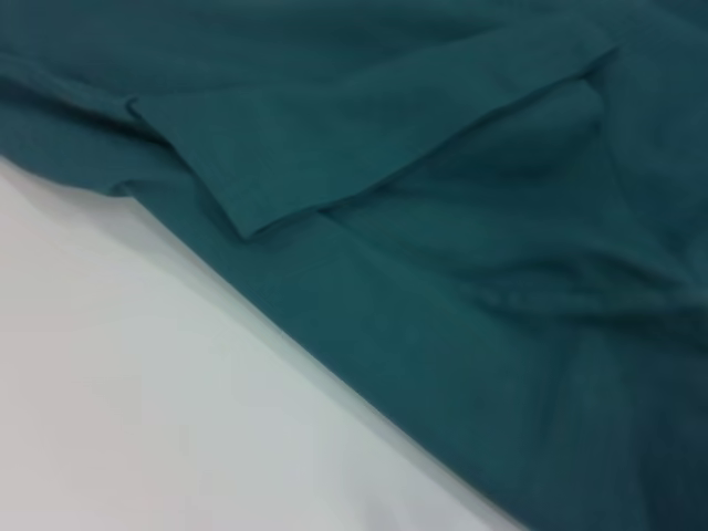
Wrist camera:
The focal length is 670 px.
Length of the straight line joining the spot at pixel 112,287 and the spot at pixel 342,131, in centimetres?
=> 11.9
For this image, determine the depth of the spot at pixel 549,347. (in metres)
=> 0.247
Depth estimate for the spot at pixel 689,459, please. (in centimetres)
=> 22.5
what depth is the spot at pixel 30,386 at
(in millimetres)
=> 260
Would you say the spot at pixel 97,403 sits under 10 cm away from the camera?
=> no
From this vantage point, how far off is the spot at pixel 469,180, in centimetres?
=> 28.4
